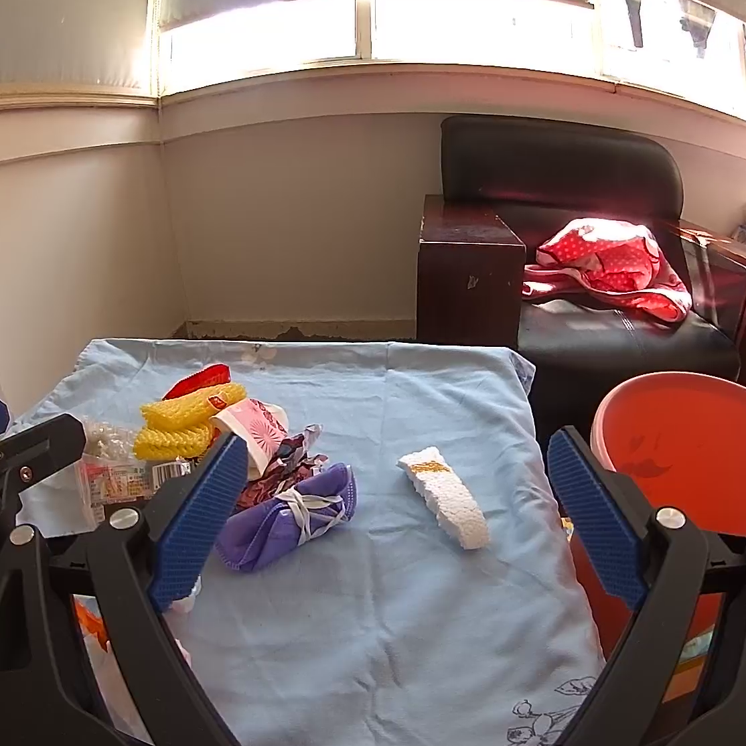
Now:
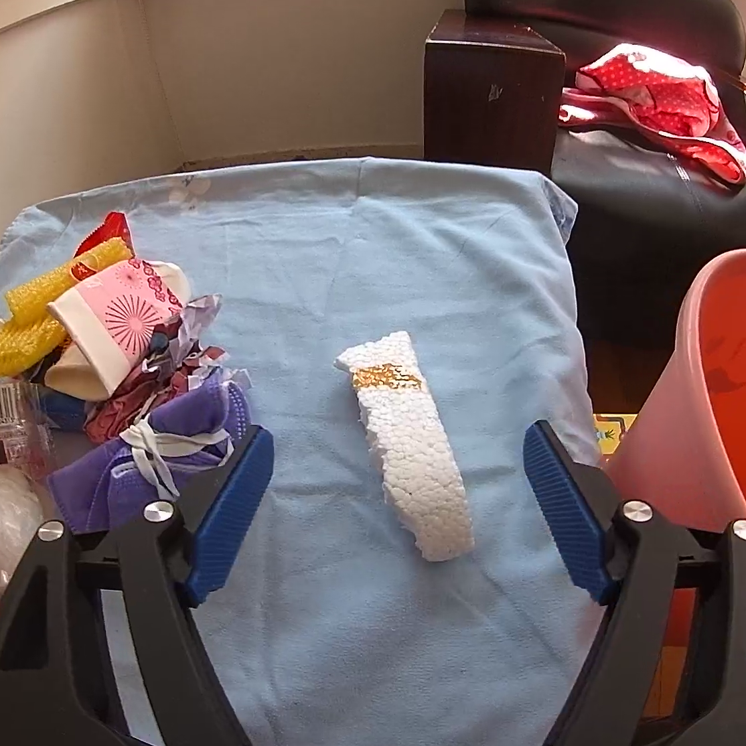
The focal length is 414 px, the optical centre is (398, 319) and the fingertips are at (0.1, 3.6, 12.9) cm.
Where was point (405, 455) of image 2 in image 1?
[448, 498]
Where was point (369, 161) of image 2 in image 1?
[393, 345]
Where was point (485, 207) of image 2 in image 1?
[473, 374]
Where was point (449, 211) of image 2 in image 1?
[449, 378]
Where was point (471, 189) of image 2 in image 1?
[462, 363]
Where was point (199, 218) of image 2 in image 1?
[270, 377]
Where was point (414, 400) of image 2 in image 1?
[448, 476]
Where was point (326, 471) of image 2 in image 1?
[399, 519]
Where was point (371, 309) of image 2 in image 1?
[410, 437]
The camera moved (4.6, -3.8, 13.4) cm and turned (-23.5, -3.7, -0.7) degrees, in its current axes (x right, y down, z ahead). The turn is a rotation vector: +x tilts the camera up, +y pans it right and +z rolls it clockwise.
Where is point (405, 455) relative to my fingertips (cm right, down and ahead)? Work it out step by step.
In image 1: (448, 498)
Lens distortion: too large to triangulate
Depth ≈ 13.4 cm
Right of the camera ≈ 0.3 cm
Down from the camera ≈ 4.6 cm
Offset = (right, down, depth) - fingertips = (0.3, 4.6, 13.4) - (0.1, 3.6, 12.9) = (0.2, 1.0, 0.5) cm
Is that point where the fingertips would close? maybe
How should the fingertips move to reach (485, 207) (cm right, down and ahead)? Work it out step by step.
In image 1: (473, 374)
Lens distortion: small
With the camera's turn undone = (473, 374) rotated by (23.5, 3.7, 0.7) degrees = (504, 201)
Shift in x = 504 - 485 = 19 px
Pixels from centre = 504 - 398 = 106 px
Depth = (focal length × move right - pixels from centre × move ahead) / shift = (414 × 4.6 - 106 × 13.4) / 19 = (1904.4 - 1420.4) / 19 = 484 / 19 = 25.5 cm
Right of the camera ≈ 5.6 cm
Down from the camera ≈ -7.2 cm
Offset = (right, down, depth) - fingertips = (5.6, -7.2, 25.5) - (0.1, 3.6, 12.9) = (5.5, -10.8, 12.6) cm
Is that point where the fingertips would close? no
